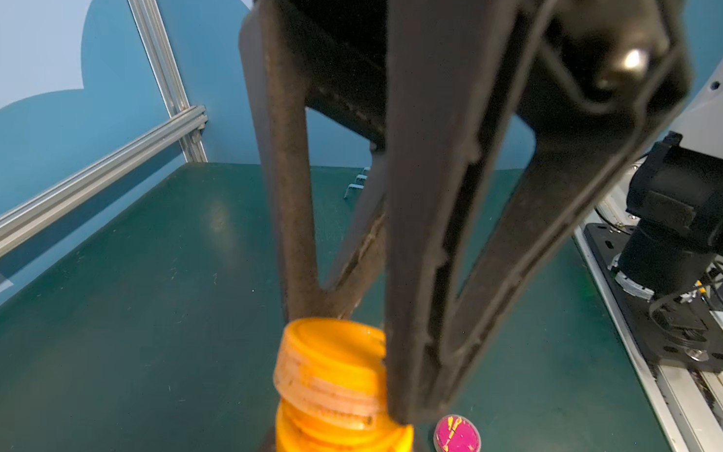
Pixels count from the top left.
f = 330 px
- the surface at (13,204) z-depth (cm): 40.3
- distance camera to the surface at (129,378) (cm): 29.3
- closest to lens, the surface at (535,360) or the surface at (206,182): surface at (535,360)
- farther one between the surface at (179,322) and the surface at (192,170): surface at (192,170)
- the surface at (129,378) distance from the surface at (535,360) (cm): 38.4
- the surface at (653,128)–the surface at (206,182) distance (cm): 63.9
